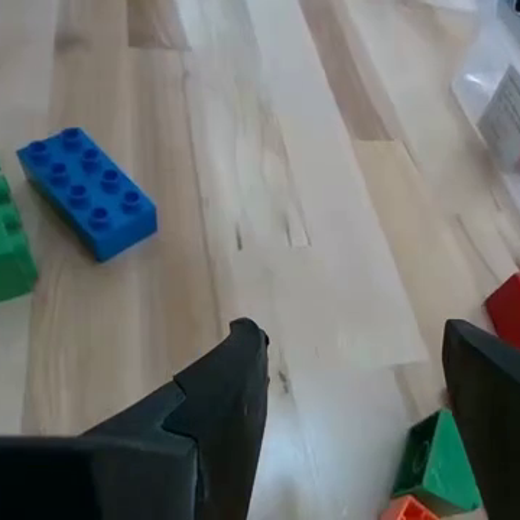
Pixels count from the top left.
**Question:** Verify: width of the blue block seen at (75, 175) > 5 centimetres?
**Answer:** No

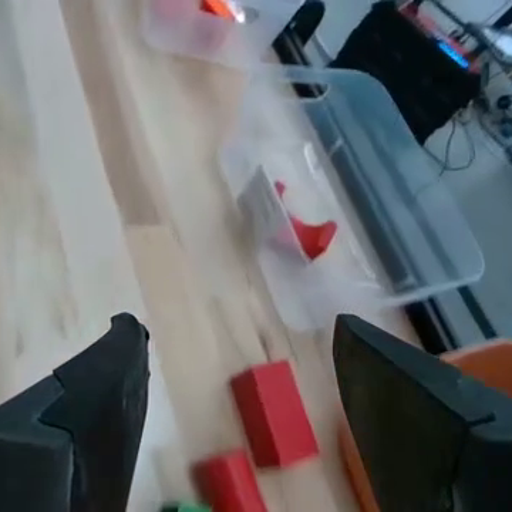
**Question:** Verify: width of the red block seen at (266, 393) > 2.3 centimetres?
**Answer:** Yes

